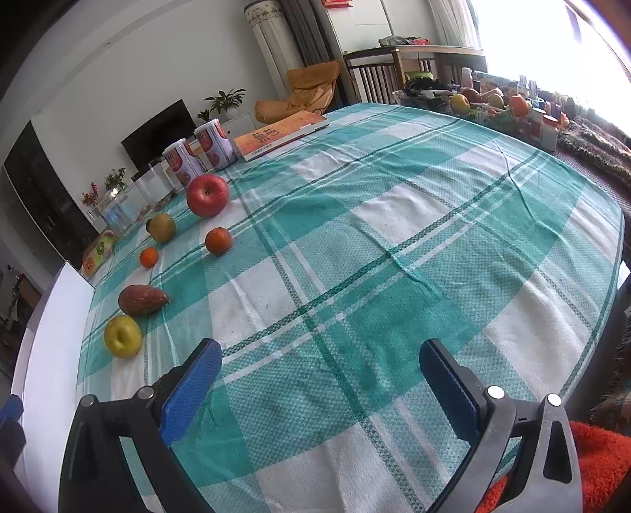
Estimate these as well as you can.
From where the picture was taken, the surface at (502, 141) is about 0.27 meters away.
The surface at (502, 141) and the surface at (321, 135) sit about 0.35 meters from each other.
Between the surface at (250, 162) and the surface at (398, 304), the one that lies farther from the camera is the surface at (250, 162).
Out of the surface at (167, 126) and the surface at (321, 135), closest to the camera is the surface at (321, 135).
